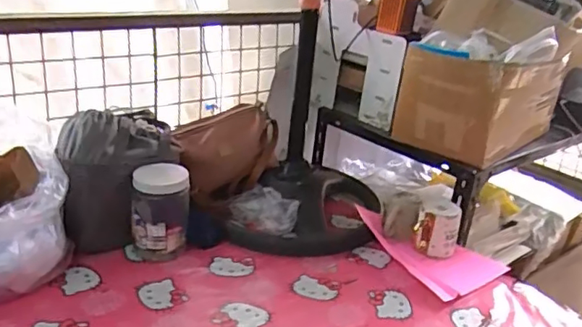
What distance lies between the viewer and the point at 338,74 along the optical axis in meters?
1.37

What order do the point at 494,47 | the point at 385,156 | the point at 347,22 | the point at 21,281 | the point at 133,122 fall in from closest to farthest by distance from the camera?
the point at 21,281 → the point at 133,122 → the point at 494,47 → the point at 347,22 → the point at 385,156

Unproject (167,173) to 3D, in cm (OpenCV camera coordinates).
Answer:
(-22.1, 1.9, 102.0)

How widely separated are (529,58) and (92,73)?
0.84 metres

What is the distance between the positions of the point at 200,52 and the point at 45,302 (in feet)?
2.01

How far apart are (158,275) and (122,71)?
424 millimetres

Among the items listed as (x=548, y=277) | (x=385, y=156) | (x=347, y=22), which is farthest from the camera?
(x=385, y=156)

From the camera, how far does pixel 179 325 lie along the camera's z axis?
0.87 meters

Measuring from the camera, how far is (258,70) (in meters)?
1.34

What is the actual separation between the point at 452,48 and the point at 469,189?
28.2 centimetres

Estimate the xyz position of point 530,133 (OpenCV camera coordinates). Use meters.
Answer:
(0.544, -0.068, 1.267)

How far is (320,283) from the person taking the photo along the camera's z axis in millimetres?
1004

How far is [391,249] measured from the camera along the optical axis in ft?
3.65

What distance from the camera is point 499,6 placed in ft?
3.72

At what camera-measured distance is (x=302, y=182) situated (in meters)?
1.22

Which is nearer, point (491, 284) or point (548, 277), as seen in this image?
point (491, 284)

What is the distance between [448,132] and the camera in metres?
1.12

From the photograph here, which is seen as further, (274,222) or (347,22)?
(347,22)

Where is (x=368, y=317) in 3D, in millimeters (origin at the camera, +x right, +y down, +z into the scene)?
(126, 253, 924)

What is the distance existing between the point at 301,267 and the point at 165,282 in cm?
24.5

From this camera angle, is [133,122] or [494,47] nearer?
[133,122]

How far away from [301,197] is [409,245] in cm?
25.4

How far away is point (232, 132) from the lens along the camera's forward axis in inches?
47.67
